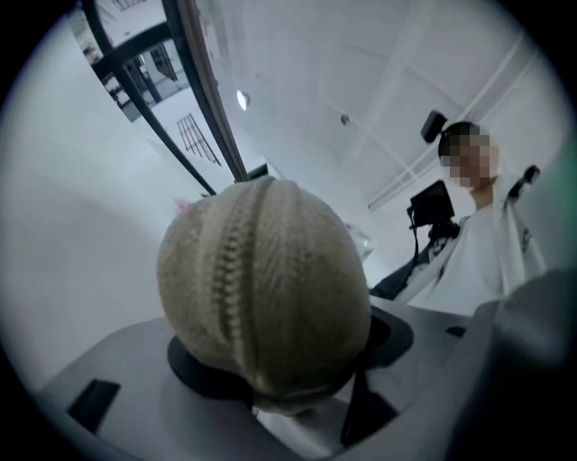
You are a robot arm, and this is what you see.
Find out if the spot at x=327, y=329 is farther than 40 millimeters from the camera Yes.
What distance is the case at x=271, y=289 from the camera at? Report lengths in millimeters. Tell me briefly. The case at x=271, y=289 has a depth from the camera of 64 millimeters.
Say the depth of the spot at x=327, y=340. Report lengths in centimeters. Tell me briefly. The camera sees the spot at x=327, y=340 at a depth of 5.9 centimeters.
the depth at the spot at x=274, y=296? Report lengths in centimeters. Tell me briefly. The spot at x=274, y=296 is at a depth of 6.3 centimeters.
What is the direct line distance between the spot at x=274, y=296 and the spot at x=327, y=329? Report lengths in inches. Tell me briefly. From the spot at x=274, y=296 to the spot at x=327, y=329 it is 1.3 inches.
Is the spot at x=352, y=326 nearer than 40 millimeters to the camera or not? No.
